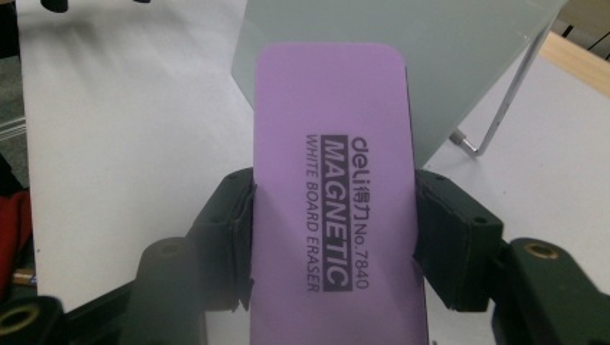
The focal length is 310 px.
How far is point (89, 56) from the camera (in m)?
0.326
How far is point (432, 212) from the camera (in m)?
0.079
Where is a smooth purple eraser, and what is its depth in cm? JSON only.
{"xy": [337, 291], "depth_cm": 8.3}
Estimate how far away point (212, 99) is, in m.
0.294
